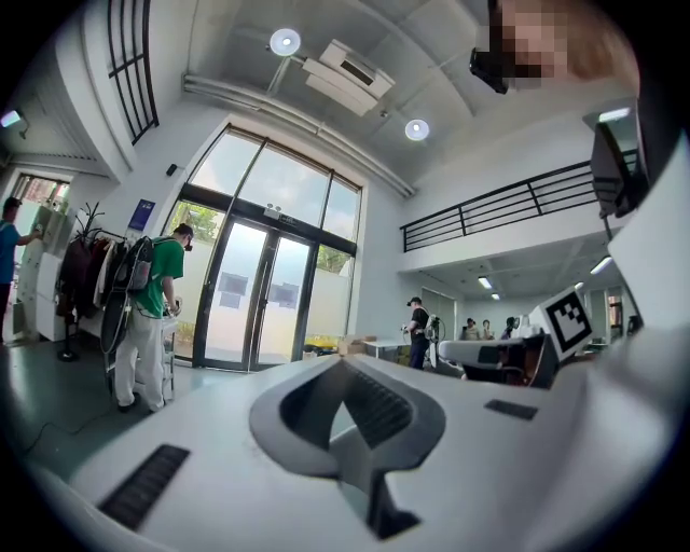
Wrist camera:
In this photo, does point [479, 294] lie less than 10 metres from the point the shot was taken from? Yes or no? Yes.
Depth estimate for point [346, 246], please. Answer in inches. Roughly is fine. 134 inches.
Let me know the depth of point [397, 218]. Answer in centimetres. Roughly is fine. 411 centimetres.
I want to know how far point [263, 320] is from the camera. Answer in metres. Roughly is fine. 2.36 metres.
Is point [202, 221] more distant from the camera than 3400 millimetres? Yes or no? No.
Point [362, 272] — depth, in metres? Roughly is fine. 3.23 metres.
